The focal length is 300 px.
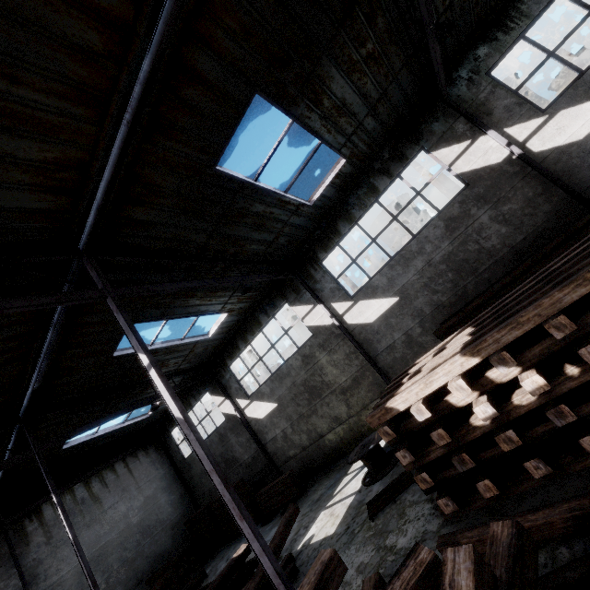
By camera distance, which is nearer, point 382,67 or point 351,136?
point 382,67

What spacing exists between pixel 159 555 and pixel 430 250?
68.9 feet

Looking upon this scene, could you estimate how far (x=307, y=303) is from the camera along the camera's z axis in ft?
42.9

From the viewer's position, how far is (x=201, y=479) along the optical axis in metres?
18.6

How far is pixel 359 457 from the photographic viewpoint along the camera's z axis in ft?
28.5

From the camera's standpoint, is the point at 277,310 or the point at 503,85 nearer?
the point at 503,85

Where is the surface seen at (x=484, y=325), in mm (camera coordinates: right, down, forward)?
(3374, 550, 5254)

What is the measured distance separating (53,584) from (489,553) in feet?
66.1

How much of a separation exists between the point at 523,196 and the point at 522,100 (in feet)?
9.01

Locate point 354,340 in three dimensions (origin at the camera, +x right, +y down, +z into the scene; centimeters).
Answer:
(242, 186, 1201)

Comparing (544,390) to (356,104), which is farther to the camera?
(356,104)

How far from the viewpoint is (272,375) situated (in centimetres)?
1469

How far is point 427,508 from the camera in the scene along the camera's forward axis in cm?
570

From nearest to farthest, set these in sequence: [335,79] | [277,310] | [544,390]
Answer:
[544,390], [335,79], [277,310]

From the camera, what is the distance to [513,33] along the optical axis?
849 centimetres

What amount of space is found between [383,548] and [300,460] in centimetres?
938

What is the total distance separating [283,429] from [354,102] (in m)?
13.8

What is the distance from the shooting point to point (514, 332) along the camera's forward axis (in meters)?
4.20

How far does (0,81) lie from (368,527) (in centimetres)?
1013

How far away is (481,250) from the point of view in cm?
949

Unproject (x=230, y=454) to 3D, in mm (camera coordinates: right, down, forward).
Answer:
(-3725, 9114, 16906)

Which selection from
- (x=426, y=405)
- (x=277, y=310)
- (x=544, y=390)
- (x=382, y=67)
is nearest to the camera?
(x=544, y=390)

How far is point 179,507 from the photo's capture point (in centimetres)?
1839
